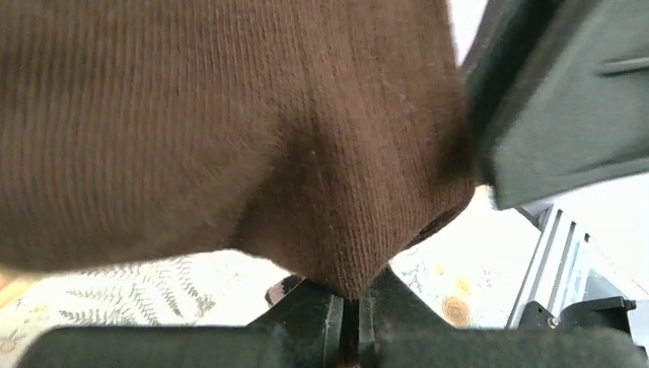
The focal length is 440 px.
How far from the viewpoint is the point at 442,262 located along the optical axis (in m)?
0.534

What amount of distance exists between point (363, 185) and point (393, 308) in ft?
0.081

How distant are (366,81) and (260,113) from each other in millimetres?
22

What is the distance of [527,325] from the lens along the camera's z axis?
51.1cm

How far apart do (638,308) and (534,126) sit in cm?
39.8

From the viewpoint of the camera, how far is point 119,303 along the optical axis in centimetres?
37.5

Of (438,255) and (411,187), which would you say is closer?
(411,187)

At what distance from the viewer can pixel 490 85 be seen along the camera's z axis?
11.3 centimetres

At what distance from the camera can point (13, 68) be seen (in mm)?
72

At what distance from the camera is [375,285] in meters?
0.095

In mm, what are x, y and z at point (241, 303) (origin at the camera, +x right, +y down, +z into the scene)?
(-75, 110, 409)

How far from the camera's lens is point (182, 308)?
15.37 inches

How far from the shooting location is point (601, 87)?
3.07 inches

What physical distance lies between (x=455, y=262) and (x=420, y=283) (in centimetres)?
7.0

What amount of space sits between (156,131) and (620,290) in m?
0.761

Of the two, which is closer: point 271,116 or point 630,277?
point 271,116

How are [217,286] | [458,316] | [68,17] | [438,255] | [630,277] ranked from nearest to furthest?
1. [68,17]
2. [217,286]
3. [458,316]
4. [438,255]
5. [630,277]

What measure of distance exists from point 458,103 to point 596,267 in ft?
2.279

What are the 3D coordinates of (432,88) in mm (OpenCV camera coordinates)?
(23, -20, 91)

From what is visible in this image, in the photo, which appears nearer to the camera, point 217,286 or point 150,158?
point 150,158

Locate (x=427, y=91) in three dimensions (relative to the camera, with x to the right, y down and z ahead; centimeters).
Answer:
(2.2, -1.9, 9.1)

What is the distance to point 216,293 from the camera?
41.0 centimetres

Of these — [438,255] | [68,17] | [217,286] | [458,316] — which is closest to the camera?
[68,17]
